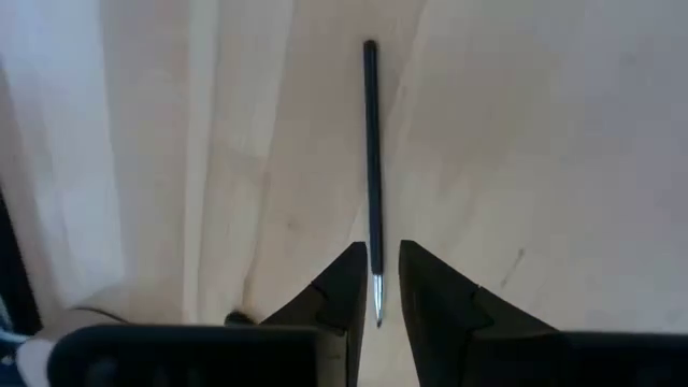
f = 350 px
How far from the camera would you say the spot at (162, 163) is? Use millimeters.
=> 195
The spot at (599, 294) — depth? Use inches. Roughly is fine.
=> 6
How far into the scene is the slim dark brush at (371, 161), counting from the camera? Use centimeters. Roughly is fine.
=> 15
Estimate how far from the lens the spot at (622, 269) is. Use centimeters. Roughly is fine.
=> 14
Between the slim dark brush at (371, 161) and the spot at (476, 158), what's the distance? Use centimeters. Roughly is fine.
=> 4
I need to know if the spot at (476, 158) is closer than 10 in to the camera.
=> Yes.
